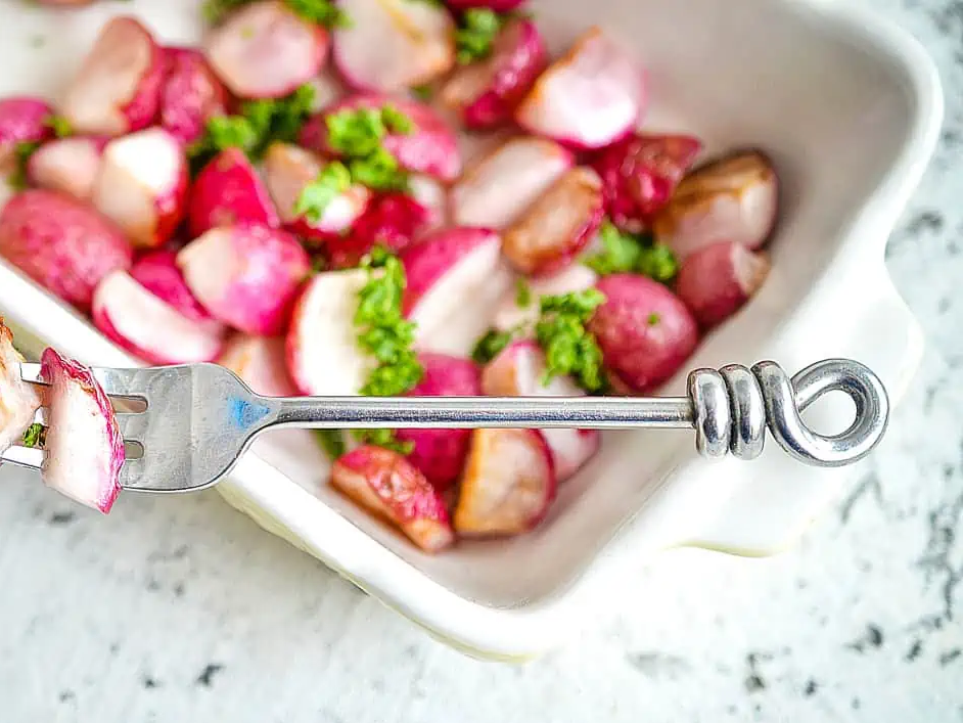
When you look at this picture and think about how far things are from the camera, which would you say is nearer, the chopped parsley @ x=632, y=256 or the silver fork @ x=237, y=414?
=> silver fork
Looking at this photo, would you say the surface at x=370, y=501 is nearer to the camera than the radish half on fork @ x=80, y=435?
=> No.
Estimate the distance between the camera and the surface at x=294, y=621. Measure in cm.
=> 33.9
Camera-to-surface at x=168, y=200 range, in cm?
=> 35.2
What depth would a depth sensor at the camera report for the surface at x=708, y=241, in cm?
=> 34.4
